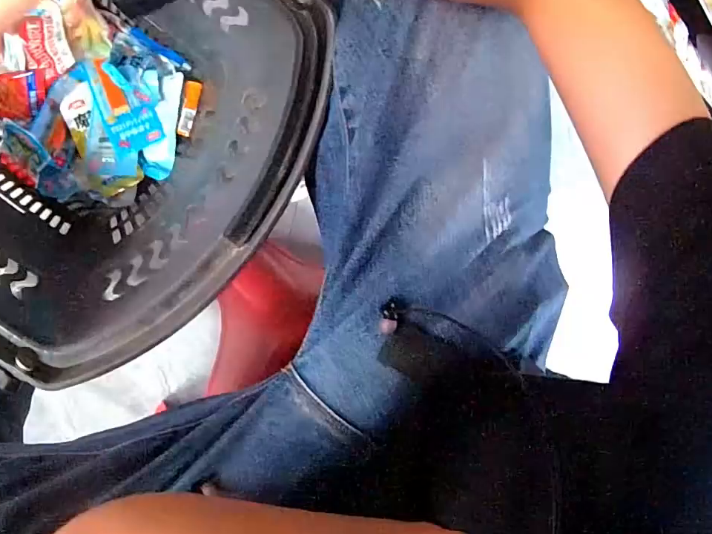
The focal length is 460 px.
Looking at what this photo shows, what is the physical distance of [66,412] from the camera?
0.642m

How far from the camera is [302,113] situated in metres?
0.304

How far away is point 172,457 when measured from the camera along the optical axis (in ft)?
0.851

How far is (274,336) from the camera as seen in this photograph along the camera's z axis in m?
0.458

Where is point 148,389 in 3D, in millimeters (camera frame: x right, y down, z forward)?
(-347, 220, 708)

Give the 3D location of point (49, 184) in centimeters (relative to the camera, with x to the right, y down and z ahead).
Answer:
(-39.0, -10.4, 48.0)

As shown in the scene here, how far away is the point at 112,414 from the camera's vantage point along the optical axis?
2.245 feet

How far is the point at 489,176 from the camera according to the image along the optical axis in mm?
273

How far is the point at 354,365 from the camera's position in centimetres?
29.9

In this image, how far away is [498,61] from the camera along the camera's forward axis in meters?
0.237

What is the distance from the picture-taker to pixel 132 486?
23.8 cm

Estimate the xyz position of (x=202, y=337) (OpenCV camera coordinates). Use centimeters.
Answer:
(-26.2, 12.6, 75.2)
